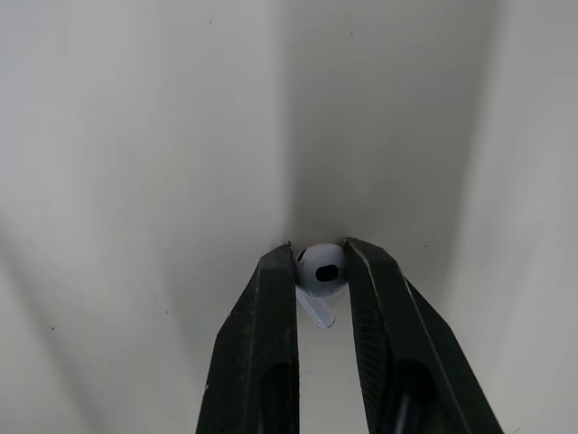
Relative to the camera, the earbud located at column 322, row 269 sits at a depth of 4 inches.
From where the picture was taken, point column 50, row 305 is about 4 inches away.
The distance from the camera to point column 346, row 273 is 4 inches.
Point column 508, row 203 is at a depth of 4 inches.
